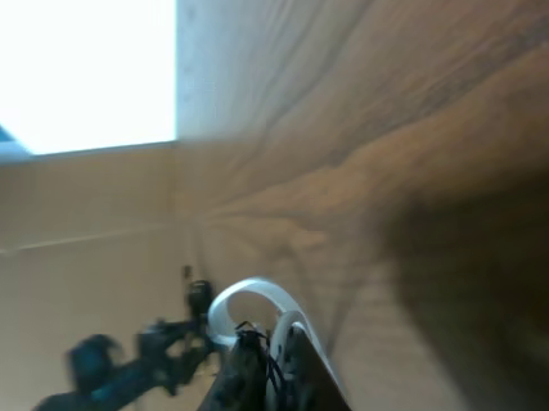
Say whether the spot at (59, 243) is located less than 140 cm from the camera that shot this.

Yes.

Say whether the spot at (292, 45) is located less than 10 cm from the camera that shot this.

No.

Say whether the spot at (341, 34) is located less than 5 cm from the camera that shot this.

No.

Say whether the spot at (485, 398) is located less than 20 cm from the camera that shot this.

Yes.

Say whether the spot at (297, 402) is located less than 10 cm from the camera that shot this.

Yes.

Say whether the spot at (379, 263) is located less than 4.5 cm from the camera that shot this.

No.

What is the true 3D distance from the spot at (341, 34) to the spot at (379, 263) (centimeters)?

5.9 cm.

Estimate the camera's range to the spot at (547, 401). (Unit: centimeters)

6.2 cm.

